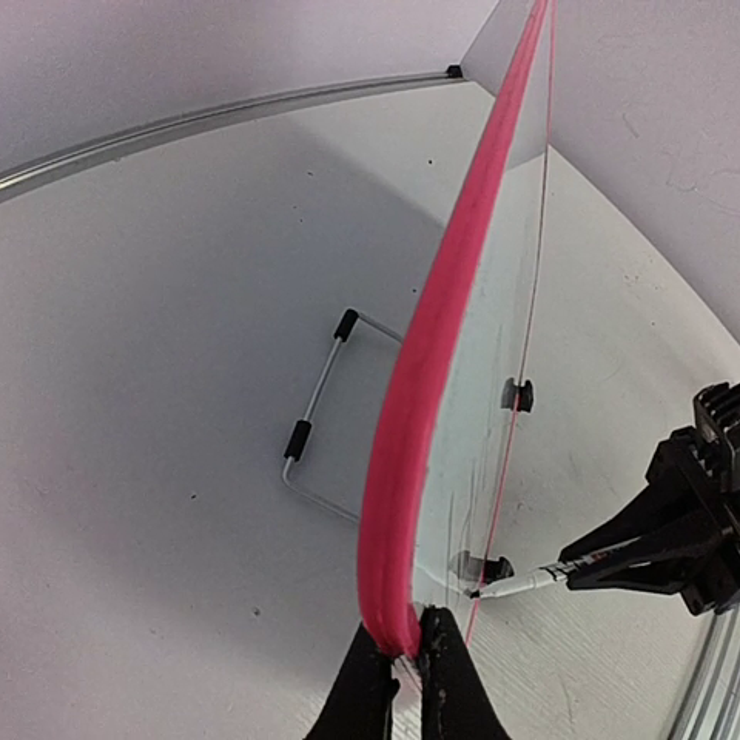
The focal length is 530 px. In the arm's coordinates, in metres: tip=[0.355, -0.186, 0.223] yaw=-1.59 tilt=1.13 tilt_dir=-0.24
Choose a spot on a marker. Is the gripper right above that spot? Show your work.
Marker: at (551, 574)
Where the gripper would land: (253, 663)
Error right in the image: about 0.131 m
Error up in the image: about 0.047 m
Image right, in the arm's axes = (cos(yaw), sin(yaw)) = (cos(-1.59), sin(-1.59)) = (-0.019, -1.000)
Image up, in the arm's axes = (-sin(yaw), cos(yaw)) = (1.000, -0.019)
Move = error right * image right + error up * image up = 0.131 * (-0.019, -1.000) + 0.047 * (1.000, -0.019) = (0.045, -0.132) m
New position = tip + move = (0.355, -0.186) + (0.045, -0.132) = (0.400, -0.318) m
Length of the move = sqrt(0.045^2 + (-0.132)^2) = 0.139 m
Lined up (within 0.02 m)? 0.139 >= 0.02, so no
